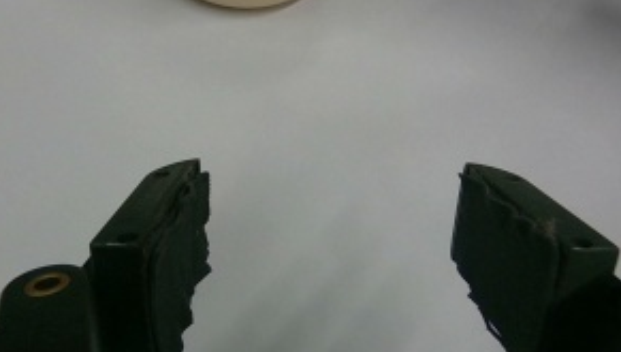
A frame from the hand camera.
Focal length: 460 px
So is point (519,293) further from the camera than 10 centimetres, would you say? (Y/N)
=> N.
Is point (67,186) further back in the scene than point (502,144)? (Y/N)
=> N.
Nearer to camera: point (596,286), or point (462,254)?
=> Point (596,286).
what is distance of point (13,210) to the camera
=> Approximately 19.0 centimetres.
